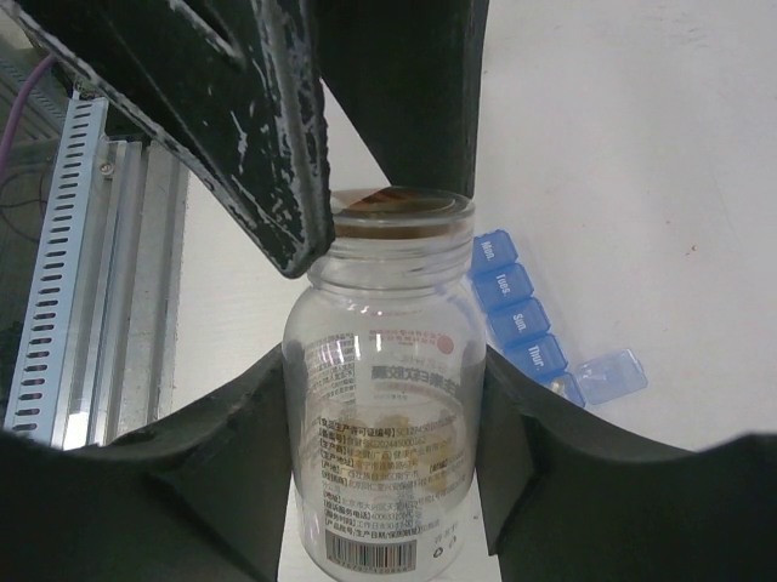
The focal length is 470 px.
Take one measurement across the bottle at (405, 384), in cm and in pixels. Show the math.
Actual size ≈ 4.6 cm
Endpoints: (287, 384), (481, 384)
Apparent size = 481 - 287 = 194 px
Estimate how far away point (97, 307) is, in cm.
37.8
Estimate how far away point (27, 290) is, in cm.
40.4
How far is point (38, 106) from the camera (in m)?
0.453
